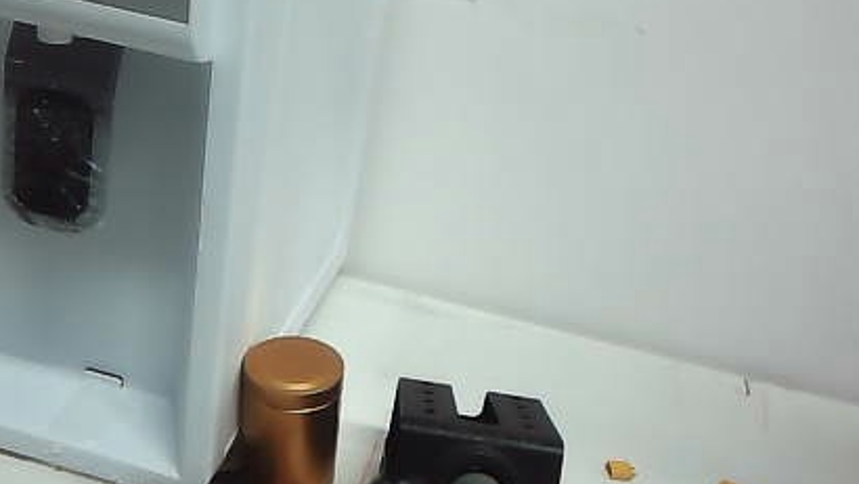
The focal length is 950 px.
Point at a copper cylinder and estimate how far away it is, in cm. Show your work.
Position in the image: (290, 371)
Edge pixels: (241, 421), (338, 421)
Size in the image = 338 - 241 = 97 px
Actual size ≈ 4.3 cm
Depth = focal length × actual size / size in the image = 950 × 4.3 / 97 = 42.1 cm
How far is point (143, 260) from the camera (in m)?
0.43
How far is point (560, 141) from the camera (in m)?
0.58
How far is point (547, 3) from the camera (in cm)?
54.7
